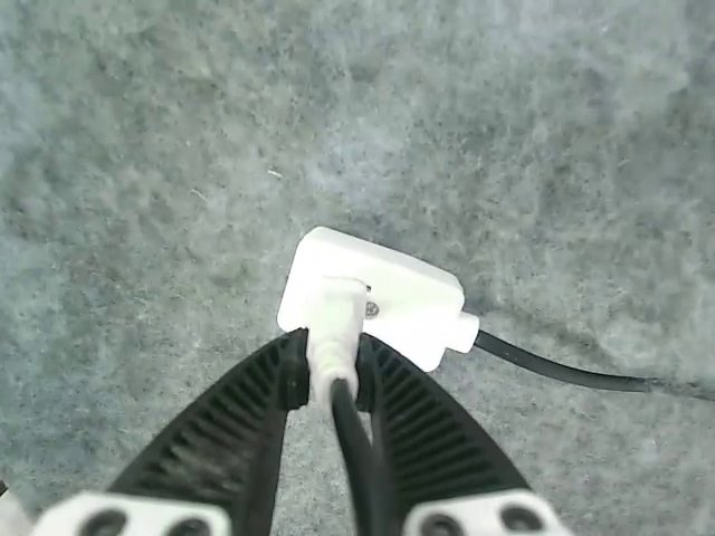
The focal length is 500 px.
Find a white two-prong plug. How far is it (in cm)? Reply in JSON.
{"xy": [334, 319], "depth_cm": 13.3}
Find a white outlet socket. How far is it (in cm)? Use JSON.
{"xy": [387, 293], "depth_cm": 14.6}
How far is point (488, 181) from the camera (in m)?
0.15
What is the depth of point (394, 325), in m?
0.15
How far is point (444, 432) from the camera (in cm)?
9.5
